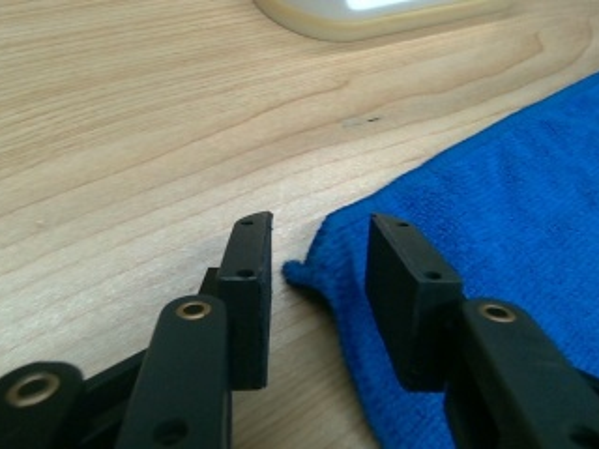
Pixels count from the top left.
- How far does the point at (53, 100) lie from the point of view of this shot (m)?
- around 0.128 m
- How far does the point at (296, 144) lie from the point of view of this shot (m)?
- around 0.144 m
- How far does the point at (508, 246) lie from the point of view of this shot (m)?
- around 0.135 m
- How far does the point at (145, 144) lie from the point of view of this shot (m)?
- around 0.129 m
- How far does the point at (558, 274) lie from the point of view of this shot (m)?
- around 0.136 m
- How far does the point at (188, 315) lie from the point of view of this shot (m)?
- around 0.068 m
